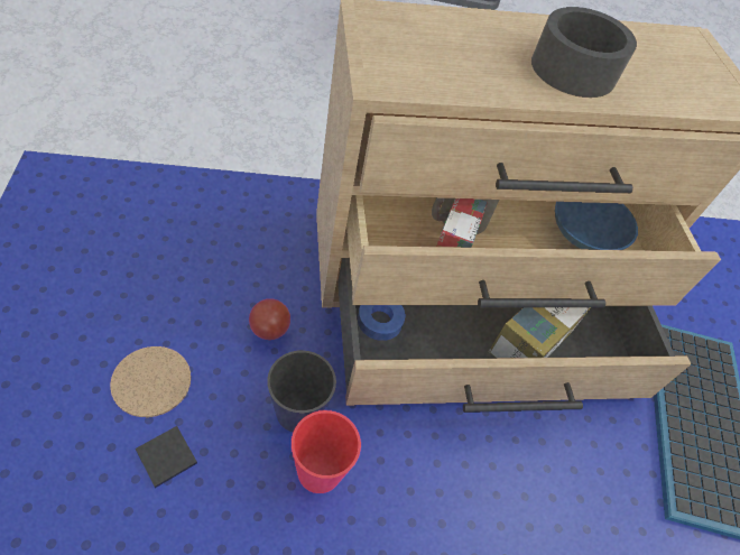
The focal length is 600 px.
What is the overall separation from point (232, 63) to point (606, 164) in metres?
1.81

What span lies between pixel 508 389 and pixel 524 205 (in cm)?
26.9

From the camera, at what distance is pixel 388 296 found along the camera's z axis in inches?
28.36

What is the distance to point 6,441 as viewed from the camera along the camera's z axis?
2.309 feet

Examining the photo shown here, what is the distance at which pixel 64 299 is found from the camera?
82.5 cm

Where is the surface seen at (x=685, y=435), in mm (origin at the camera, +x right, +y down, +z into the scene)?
(429, 215, 826)

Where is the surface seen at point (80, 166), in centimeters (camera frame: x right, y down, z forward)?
(-47.7, -18.3, 97.4)

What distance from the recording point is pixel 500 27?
70.7cm

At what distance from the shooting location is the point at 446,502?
740mm

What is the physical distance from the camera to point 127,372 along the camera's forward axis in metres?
0.77

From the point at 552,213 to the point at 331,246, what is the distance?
335mm

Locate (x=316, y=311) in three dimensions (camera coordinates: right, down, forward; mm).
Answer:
(-78, 49, 876)

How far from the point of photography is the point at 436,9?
0.71m

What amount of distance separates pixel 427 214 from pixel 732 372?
51.5 cm

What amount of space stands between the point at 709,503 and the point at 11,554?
2.704ft

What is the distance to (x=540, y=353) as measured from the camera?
30.60 inches

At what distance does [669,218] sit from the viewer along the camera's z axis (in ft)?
2.62

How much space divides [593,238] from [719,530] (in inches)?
15.76
